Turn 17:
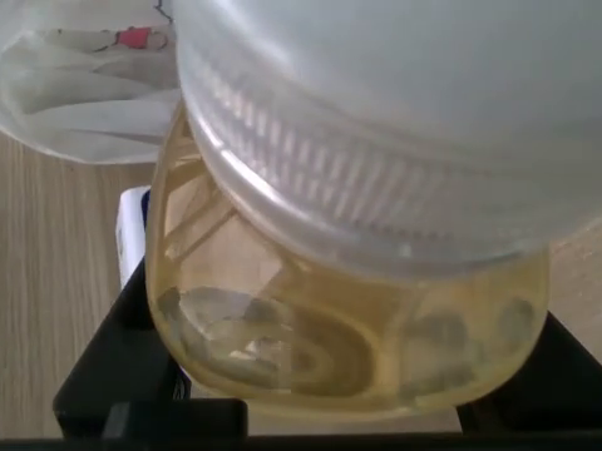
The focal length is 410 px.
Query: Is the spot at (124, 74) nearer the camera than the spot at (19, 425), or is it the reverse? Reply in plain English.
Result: Comparing the spot at (124, 74) and the spot at (19, 425), the smaller distance from the camera belongs to the spot at (19, 425).
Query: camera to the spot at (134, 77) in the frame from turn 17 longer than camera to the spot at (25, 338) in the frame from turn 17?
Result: yes
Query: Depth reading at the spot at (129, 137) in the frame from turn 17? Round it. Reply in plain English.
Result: Relative to the camera, the spot at (129, 137) in the frame from turn 17 sits at a depth of 13 inches.
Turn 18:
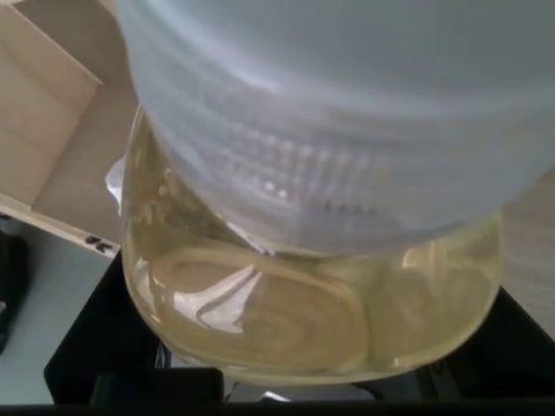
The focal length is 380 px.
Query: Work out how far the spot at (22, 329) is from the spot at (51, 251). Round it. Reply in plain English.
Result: A straight line from the spot at (22, 329) to the spot at (51, 251) would be 16 inches long.
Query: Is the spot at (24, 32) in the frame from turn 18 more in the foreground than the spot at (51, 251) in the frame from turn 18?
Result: yes
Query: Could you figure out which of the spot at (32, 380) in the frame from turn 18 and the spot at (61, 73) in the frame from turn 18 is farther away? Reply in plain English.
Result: Checking the spot at (32, 380) in the frame from turn 18 against the spot at (61, 73) in the frame from turn 18, the farther from the camera turns out to be the spot at (32, 380) in the frame from turn 18.
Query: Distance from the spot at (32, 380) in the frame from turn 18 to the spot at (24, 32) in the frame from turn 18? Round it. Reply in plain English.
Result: The distance from the spot at (24, 32) in the frame from turn 18 to the spot at (32, 380) in the frame from turn 18 is 59 inches.
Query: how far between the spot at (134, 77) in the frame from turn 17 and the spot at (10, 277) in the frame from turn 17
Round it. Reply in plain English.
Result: The actual distance between the spot at (134, 77) in the frame from turn 17 and the spot at (10, 277) in the frame from turn 17 is close to 8 inches.
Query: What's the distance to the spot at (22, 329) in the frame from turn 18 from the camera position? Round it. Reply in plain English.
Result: The z-distance from the camera to the spot at (22, 329) in the frame from turn 18 is 67 inches.
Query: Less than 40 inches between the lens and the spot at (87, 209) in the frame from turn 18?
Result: yes
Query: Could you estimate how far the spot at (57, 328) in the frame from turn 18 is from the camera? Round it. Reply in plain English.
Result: The range from the camera to the spot at (57, 328) in the frame from turn 18 is 64 inches.
